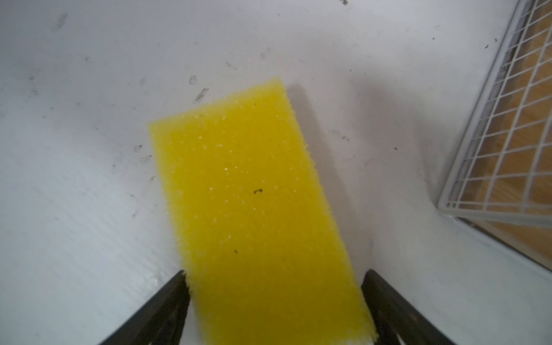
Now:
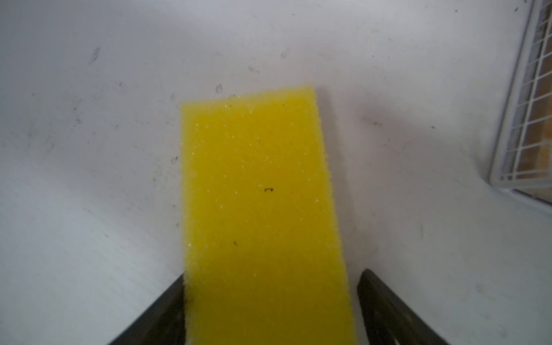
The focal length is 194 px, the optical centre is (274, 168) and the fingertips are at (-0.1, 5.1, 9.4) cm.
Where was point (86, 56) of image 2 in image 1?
[49, 22]
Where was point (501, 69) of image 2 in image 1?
[464, 102]
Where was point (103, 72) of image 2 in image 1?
[67, 42]
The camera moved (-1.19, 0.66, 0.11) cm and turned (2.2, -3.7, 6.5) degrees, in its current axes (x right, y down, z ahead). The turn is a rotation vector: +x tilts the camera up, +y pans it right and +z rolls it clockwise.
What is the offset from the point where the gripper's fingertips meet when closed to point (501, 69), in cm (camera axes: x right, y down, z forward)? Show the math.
Same point in image 1: (464, 102)
Lens distortion: small
With the camera's turn undone = (464, 102) rotated by (-2.2, 3.7, -6.5) degrees = (478, 83)
Shift in x = 478 - 501 = -23 px
Pixels from centre = 478 - 274 = 204 px
Depth = (focal length × move right - pixels from centre × move ahead) / shift = (194 × (-1.19) - 204 × 0.11) / (-23) = (-230.86 - 22.44) / (-23) = -253.3 / (-23) = 11.0 cm
Right of the camera ≈ 12.9 cm
Down from the camera ≈ -5.3 cm
Offset = (right, down, depth) - fingertips = (12.9, -5.3, 11.0) - (-0.1, 5.1, 9.4) = (13.0, -10.4, 1.6) cm
If I closed now, would that point be between the fingertips? no
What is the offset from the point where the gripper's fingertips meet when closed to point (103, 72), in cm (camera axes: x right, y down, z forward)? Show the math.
Same point in image 1: (67, 42)
Lens distortion: small
With the camera's turn undone = (67, 42) rotated by (-2.2, 3.7, -6.5) degrees = (85, 81)
Shift in x = 85 - 103 = -18 px
Pixels from centre = 85 - 274 = -189 px
Depth = (focal length × move right - pixels from centre × move ahead) / shift = (194 × (-1.19) - (-189) × 0.11) / (-18) = (-230.86 - (-20.79)) / (-18) = -210.07 / (-18) = 11.7 cm
Right of the camera ≈ -10.4 cm
Down from the camera ≈ -5.4 cm
Offset = (right, down, depth) - fingertips = (-10.4, -5.4, 11.7) - (-0.1, 5.1, 9.4) = (-10.3, -10.5, 2.3) cm
If I closed now, would that point be between the fingertips? no
